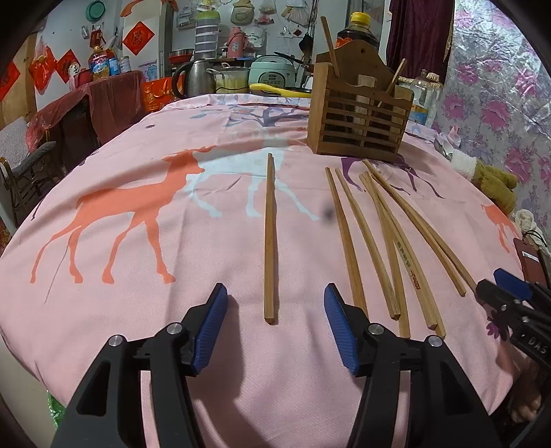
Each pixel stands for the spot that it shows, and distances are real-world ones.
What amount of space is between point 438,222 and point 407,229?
6.3 centimetres

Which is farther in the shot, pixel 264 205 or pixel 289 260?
pixel 264 205

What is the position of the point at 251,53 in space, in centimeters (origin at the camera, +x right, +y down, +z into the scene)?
(-26.2, -191.9, 162.4)

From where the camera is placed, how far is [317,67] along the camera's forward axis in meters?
0.23

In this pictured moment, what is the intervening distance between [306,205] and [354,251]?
63mm

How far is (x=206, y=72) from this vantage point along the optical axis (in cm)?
72.9

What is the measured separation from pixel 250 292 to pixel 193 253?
2.03 inches

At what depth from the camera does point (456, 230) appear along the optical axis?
0.19m

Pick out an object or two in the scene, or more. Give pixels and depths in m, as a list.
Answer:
- pink worktop (137,310): 0.106 m
- slatted wooden holder (357,119): 0.252 m

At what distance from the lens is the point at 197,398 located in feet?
0.25

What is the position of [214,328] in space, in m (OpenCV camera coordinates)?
(-0.029, 0.044, 0.089)

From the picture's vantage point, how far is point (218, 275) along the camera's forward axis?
13.4cm

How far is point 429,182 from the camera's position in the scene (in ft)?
0.91

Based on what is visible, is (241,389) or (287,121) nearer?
(241,389)

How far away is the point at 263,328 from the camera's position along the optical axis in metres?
0.11

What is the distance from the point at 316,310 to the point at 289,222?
0.263ft

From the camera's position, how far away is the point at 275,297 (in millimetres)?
126

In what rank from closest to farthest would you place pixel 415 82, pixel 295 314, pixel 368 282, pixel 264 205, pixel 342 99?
pixel 295 314
pixel 368 282
pixel 264 205
pixel 342 99
pixel 415 82
